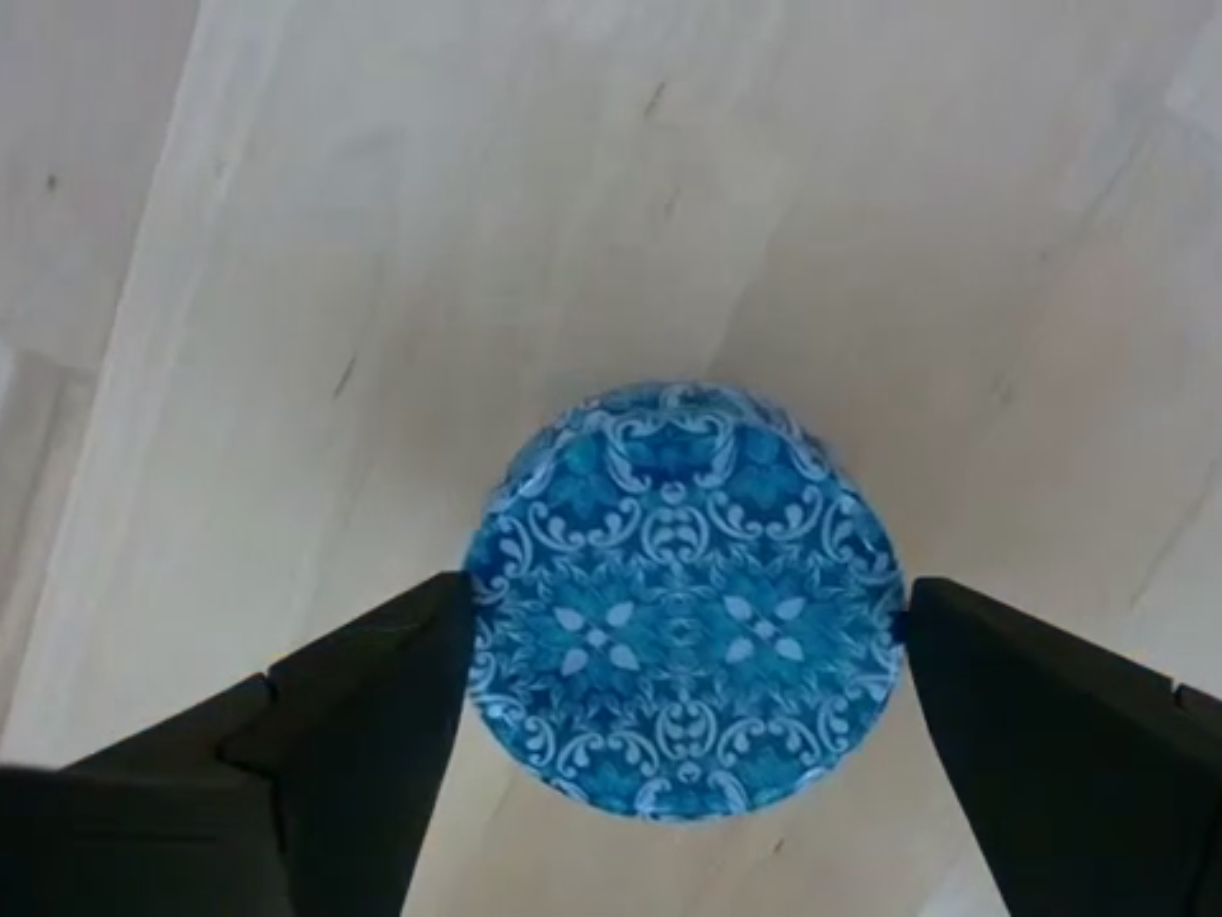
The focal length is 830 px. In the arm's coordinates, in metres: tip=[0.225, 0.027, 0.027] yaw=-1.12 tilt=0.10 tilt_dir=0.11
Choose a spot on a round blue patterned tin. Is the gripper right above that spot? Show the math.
Round blue patterned tin: at (686, 571)
Spot straight below the gripper: (685, 602)
Offset right in the picture ~ 0.000 m
Offset up in the picture ~ 0.004 m
Picture right, in the arm's axes = (cos(yaw), sin(yaw)) = (cos(-1.12), sin(-1.12)) = (0.436, -0.900)
Picture up, in the arm's axes = (-sin(yaw), cos(yaw)) = (0.900, 0.436)
Move = offset right * picture right + offset up * picture up = 0.000 * (0.436, -0.900) + 0.004 * (0.900, 0.436) = (0.004, 0.002) m
New position = tip + move = (0.225, 0.027) + (0.004, 0.002) = (0.229, 0.029) m
Length of the move = sqrt(0.004**2 + 0.002**2) = 0.004 m
Lined up (within 0.02 m)? 0.004 < 0.02, so yes
